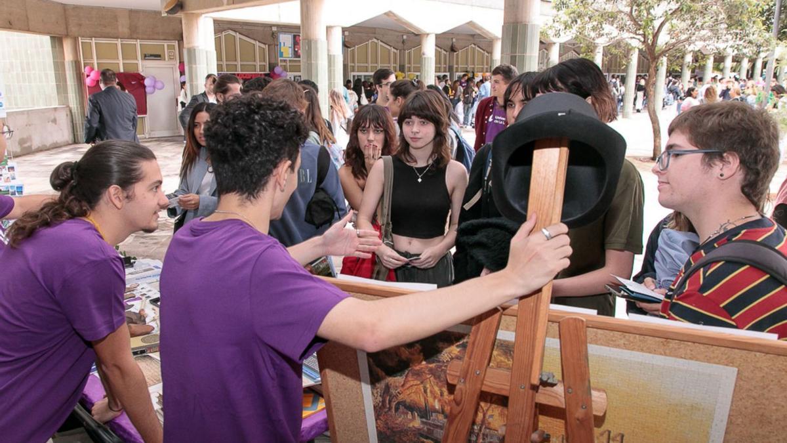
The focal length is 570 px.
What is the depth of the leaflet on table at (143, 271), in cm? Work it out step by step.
Opposite edges: (125, 271), (161, 271)
Real size: about 19.3 cm
Size in the image = 161 - 125 = 36 px
Distance from the camera = focal length * real size / size in the image = 570 * 19.3 / 36 = 305.6 cm
